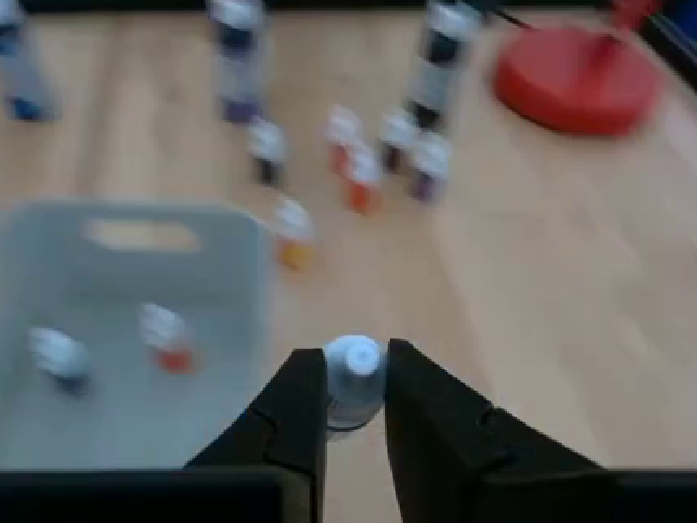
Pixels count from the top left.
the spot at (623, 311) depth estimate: 34.5cm
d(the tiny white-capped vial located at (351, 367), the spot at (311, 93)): 39.9cm
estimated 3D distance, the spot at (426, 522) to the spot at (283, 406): 2.7cm
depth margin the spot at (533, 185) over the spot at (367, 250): 6.3cm
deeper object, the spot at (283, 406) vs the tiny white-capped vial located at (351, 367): The tiny white-capped vial located at (351, 367)
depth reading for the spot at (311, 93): 46.3cm
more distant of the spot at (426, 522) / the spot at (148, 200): The spot at (148, 200)
